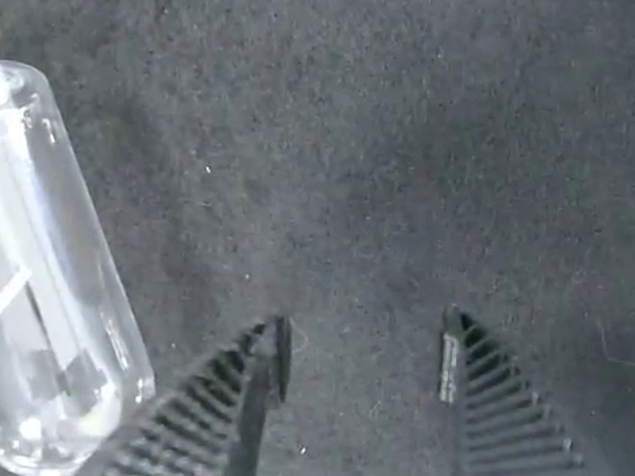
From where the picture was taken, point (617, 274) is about 0.16 meters away.
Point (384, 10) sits 0.16 meters from the camera.
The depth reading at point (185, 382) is 0.11 meters.
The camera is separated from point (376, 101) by 0.16 meters.
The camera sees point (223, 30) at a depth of 0.17 meters.
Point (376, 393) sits 0.17 meters from the camera.
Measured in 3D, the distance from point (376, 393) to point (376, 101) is 0.08 meters.
